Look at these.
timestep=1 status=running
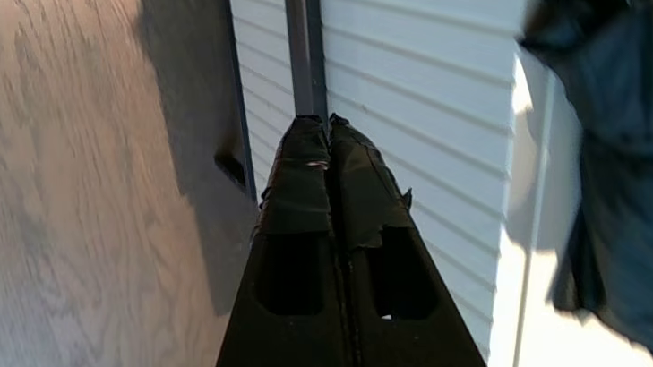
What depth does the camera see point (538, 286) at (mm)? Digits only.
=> 301
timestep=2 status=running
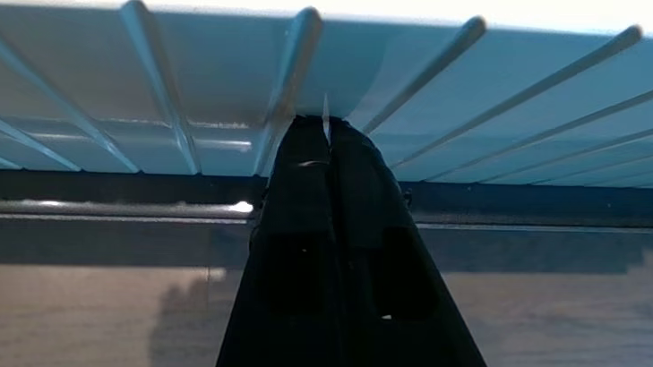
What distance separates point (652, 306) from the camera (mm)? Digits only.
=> 531
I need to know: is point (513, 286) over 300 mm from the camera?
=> Yes.
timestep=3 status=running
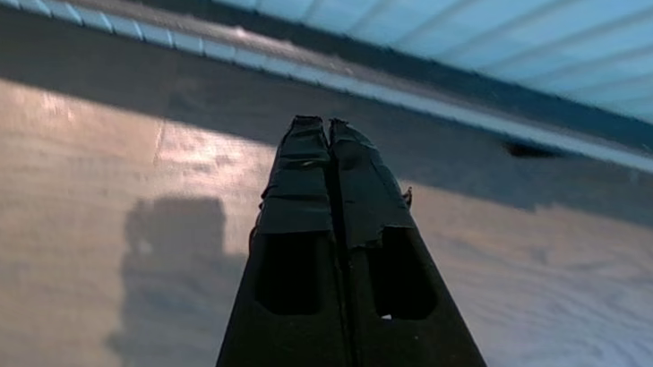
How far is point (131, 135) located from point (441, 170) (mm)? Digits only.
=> 291
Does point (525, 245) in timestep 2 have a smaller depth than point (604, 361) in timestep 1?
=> No.
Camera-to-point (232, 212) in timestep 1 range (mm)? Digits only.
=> 696
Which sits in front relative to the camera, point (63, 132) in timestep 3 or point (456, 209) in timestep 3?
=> point (63, 132) in timestep 3
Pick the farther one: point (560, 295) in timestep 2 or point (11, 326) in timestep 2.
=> point (560, 295) in timestep 2
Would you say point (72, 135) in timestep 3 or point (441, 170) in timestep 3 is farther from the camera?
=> point (441, 170) in timestep 3
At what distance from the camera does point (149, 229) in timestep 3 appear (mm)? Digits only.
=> 505
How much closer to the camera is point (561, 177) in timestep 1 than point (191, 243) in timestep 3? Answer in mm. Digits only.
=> 239
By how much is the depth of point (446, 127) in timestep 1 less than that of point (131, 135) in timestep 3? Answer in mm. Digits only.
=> 217
